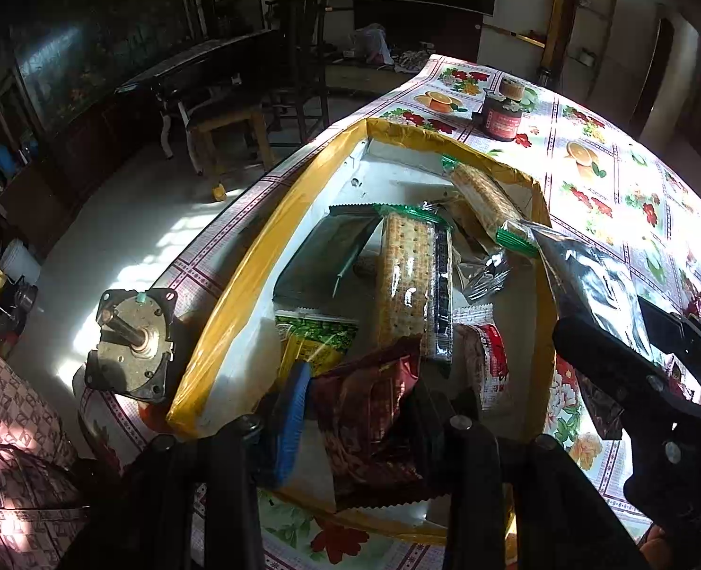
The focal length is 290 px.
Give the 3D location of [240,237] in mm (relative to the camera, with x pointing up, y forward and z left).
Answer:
(39, 228, 92)

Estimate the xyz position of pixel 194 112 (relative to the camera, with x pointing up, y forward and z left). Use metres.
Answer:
(0.906, 1.161, 0.813)

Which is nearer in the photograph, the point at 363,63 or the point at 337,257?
the point at 337,257

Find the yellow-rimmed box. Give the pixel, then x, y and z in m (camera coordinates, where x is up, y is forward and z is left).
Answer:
(241,285), at (0.000, 0.160, 0.063)

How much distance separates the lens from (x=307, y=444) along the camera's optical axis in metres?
0.14

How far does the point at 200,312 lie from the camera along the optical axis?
190 mm

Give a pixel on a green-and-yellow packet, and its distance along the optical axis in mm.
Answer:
(317,338), 155 mm

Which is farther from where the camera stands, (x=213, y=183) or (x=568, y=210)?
(x=213, y=183)

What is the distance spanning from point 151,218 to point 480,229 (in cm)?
175.1

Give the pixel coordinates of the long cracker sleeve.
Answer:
(407,276)

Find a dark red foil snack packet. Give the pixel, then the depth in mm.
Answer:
(369, 424), 90 mm

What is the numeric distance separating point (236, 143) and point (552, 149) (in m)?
1.82

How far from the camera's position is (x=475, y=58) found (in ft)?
5.26

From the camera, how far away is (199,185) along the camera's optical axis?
4.872ft

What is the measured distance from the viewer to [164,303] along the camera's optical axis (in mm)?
132

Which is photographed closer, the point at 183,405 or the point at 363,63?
the point at 183,405

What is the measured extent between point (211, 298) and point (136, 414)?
104mm

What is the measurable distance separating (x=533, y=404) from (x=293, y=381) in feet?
0.45

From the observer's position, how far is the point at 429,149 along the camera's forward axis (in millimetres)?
255

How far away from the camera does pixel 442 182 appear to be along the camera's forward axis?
26.5 cm

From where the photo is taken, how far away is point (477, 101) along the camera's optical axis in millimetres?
395
